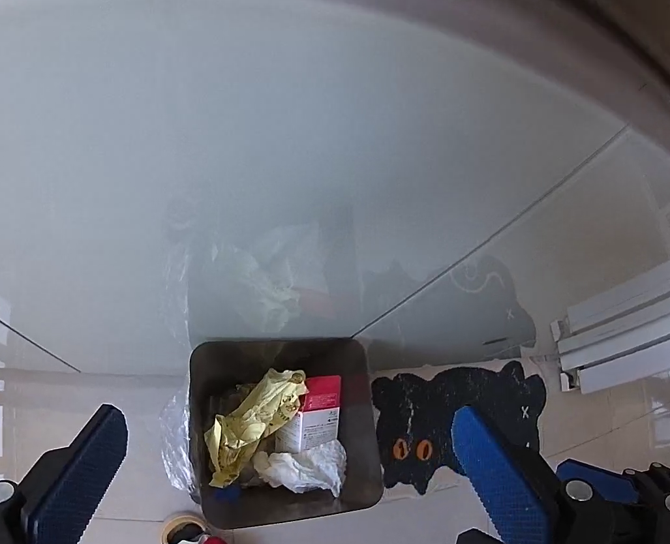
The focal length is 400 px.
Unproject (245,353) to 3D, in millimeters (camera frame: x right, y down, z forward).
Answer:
(-102, 94, 448)

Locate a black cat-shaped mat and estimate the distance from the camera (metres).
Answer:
(441,429), 0.835 metres

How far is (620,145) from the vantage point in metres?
0.152

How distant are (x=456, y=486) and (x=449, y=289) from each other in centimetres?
68.4

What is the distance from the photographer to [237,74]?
0.349 ft

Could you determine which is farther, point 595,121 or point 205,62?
point 595,121

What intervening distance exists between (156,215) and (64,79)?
3.60 inches

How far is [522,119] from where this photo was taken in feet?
0.451

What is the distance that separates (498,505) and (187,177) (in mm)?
155

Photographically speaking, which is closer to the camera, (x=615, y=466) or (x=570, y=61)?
(x=570, y=61)

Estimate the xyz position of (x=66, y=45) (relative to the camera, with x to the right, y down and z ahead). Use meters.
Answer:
(-0.070, -0.064, 0.078)

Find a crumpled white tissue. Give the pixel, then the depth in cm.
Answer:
[305,466], 43.5 cm

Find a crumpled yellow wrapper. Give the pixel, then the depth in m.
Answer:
(256, 426), 0.401 m

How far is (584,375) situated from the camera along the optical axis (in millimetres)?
933

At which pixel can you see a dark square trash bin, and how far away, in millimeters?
(361,392), 446 millimeters

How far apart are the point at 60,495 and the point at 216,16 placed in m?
0.117

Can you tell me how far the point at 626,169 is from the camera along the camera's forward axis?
172 mm

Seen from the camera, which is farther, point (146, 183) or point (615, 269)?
point (615, 269)

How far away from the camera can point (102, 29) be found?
0.078 meters

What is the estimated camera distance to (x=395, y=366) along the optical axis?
76.4 cm

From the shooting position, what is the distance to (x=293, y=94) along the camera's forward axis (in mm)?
119
